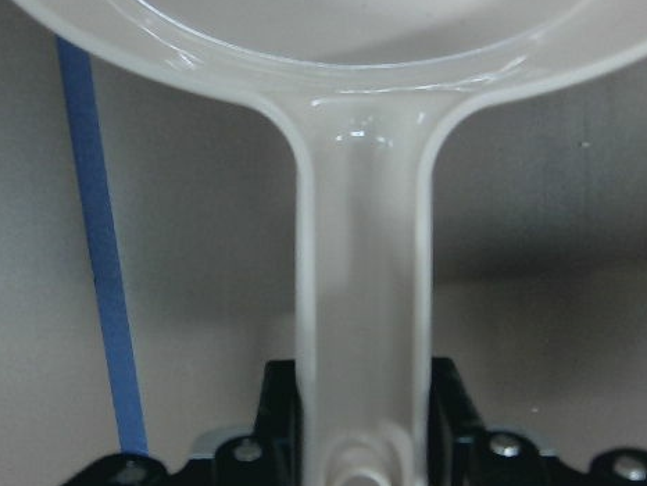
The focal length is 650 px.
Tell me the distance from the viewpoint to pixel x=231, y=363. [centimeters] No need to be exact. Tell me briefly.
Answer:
Depth: 22 cm.
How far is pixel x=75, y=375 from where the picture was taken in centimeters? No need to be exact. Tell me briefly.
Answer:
I'd estimate 22 cm.
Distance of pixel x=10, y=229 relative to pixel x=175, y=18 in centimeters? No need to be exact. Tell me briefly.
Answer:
I'd say 9 cm.
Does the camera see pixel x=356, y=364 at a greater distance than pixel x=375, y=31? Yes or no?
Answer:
no
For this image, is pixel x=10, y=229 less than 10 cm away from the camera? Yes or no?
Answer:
no
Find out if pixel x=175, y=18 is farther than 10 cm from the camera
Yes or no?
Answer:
yes
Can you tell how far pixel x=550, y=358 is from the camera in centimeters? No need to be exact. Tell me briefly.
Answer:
22 cm.
